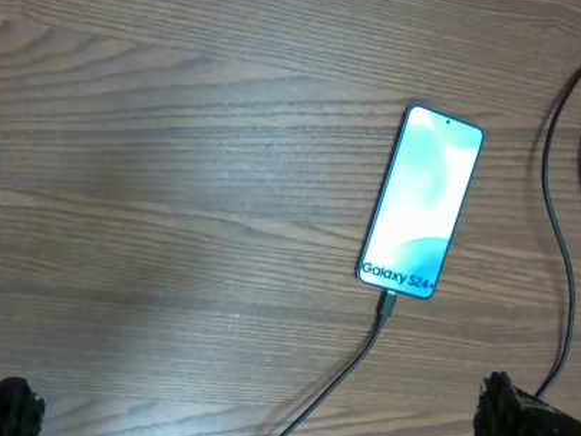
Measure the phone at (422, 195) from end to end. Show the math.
Actual size ≈ 15.6 cm
Endpoints: (393, 290), (448, 116)
Apparent size = √((448 − 393)² + (290 − 116)²) = 182 px
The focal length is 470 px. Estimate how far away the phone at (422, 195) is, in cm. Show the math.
Distance from the camera = focal length × actual size ÷ apparent size = 470 × 15.6 ÷ 182 = 40.3 cm
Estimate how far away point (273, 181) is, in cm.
38.5
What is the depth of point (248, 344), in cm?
39.8
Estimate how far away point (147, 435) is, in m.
0.392
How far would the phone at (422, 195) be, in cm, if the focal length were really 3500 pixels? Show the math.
Distance from the camera = focal length × actual size ÷ apparent size = 3500 × 15.6 ÷ 182 = 300.0 cm
